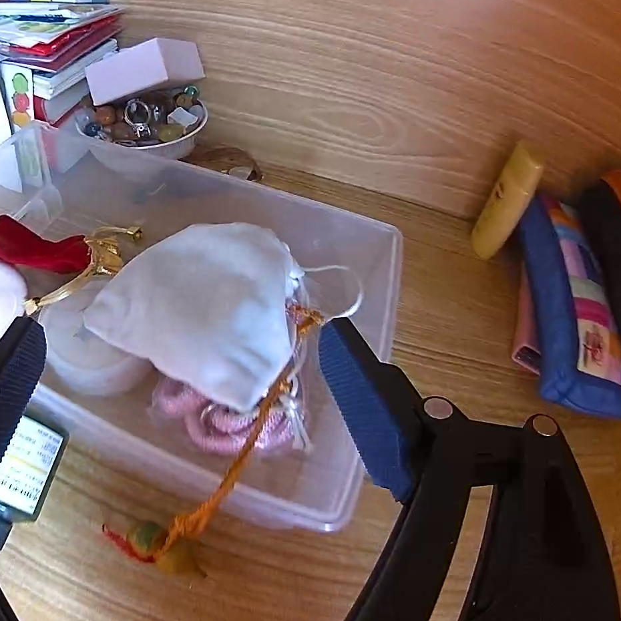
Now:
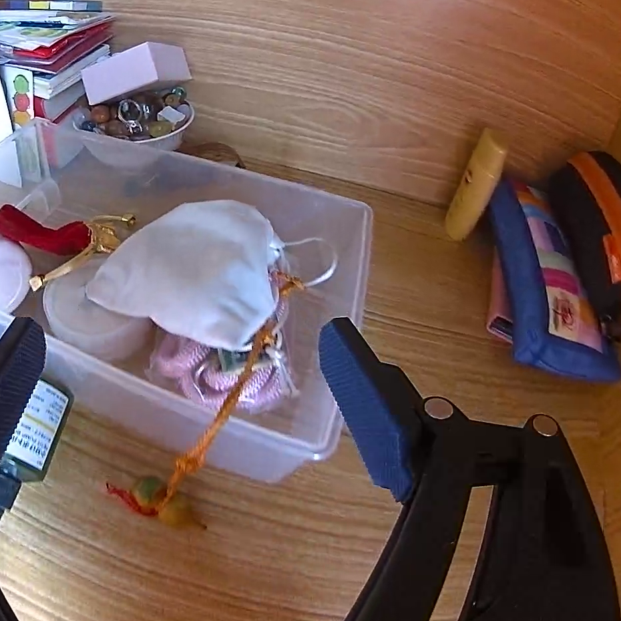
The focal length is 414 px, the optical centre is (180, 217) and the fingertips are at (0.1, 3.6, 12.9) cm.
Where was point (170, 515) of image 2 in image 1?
[169, 562]
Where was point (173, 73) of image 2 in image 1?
[184, 72]
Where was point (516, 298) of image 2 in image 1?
[545, 328]
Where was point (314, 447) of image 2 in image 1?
[327, 517]
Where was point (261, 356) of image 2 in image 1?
[274, 402]
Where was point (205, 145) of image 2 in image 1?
[219, 149]
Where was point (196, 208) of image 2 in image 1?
[206, 231]
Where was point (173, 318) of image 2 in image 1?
[175, 364]
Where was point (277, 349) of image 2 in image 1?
[292, 397]
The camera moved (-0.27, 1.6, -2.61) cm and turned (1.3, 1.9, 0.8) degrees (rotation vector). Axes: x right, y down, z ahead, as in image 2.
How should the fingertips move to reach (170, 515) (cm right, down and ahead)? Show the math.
In image 1: (169, 562)
Lens distortion: too large to triangulate
Estimated depth: about 16.0 cm
Right of the camera: about -0.5 cm
Down from the camera: about 14.2 cm
From the fingertips = (right, down, depth) - fingertips = (-0.5, 14.2, 16.0) - (0.1, 3.6, 12.9) = (-0.6, 10.6, 3.1) cm
Would the fingertips close on that exact spot? no
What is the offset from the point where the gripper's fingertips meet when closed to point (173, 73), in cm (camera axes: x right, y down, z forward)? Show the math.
In image 1: (184, 72)
Lens distortion: small
Without the rotation = (184, 72) rotated by (-1.3, -1.9, -0.8) degrees = (168, 82)
Disparity in y = 82 - 73 = 9 px, too small to triangulate
Estimated depth: about 34.0 cm
Right of the camera: about -0.6 cm
Down from the camera: about -12.3 cm
From the fingertips = (right, down, depth) - fingertips = (-0.6, -12.3, 34.0) - (0.1, 3.6, 12.9) = (-0.7, -15.9, 21.1) cm
Would the fingertips close on that exact spot? no
